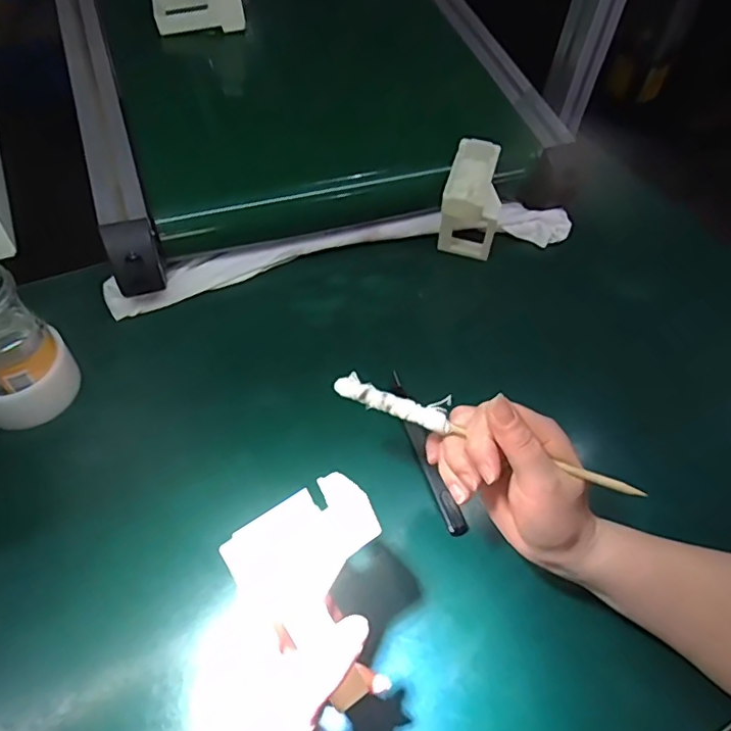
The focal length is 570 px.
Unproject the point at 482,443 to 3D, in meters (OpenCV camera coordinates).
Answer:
(0.069, 0.046, 0.336)

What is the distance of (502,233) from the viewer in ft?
2.090

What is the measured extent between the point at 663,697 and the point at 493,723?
0.363 ft

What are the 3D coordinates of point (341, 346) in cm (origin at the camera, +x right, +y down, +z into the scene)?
(-2.3, -1.8, 56.0)

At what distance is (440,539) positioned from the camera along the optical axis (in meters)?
0.432

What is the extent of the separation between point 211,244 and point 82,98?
190mm

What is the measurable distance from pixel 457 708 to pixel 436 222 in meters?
0.439

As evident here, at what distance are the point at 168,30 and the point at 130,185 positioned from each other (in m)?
0.253

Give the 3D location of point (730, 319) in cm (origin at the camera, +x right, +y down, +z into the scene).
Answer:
(41.6, -5.3, 65.1)

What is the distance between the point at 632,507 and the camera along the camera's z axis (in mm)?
853

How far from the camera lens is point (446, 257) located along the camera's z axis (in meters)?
0.631

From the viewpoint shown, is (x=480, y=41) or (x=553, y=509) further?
(x=480, y=41)

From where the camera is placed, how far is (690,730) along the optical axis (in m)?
0.350

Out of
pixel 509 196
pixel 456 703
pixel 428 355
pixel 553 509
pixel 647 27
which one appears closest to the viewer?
pixel 553 509

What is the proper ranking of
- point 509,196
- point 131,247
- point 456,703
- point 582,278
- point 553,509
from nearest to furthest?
1. point 553,509
2. point 456,703
3. point 131,247
4. point 509,196
5. point 582,278

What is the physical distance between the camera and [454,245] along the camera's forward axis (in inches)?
24.34

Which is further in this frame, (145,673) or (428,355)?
(428,355)

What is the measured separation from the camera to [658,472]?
806 millimetres

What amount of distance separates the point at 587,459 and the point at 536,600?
1.692 feet

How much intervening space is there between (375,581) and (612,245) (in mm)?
527

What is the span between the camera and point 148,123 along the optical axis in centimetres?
57.7

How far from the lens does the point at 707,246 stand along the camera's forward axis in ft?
2.159

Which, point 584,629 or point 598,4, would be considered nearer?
point 584,629
